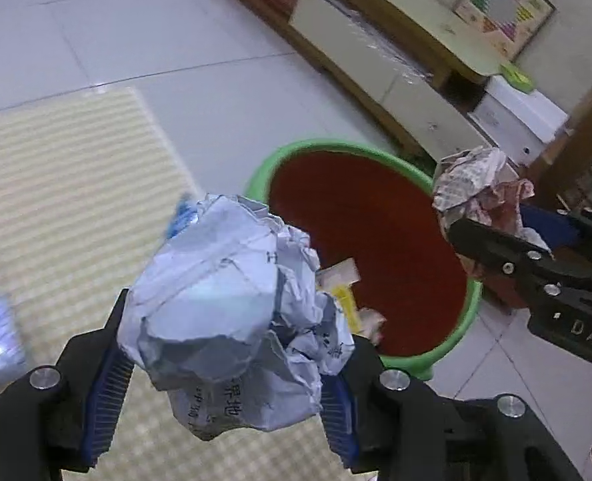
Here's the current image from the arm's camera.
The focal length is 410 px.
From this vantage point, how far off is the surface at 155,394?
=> 0.248 meters
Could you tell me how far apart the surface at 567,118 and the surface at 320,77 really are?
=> 0.891 meters
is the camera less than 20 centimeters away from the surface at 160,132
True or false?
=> false
